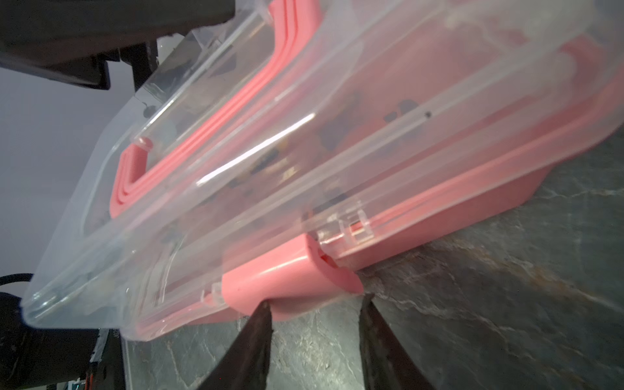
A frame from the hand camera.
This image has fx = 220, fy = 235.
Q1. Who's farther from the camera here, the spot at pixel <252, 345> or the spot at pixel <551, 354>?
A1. the spot at pixel <551, 354>

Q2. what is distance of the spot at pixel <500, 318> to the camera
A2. 10.8 cm

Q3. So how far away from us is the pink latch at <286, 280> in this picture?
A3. 8.6 cm

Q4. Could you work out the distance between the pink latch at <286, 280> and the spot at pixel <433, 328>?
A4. 9.3 cm

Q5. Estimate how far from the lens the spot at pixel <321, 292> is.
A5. 9.0 cm

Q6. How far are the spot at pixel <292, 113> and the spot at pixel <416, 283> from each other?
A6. 12.3 cm

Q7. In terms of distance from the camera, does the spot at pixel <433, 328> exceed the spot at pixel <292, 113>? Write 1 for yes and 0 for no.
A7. 1

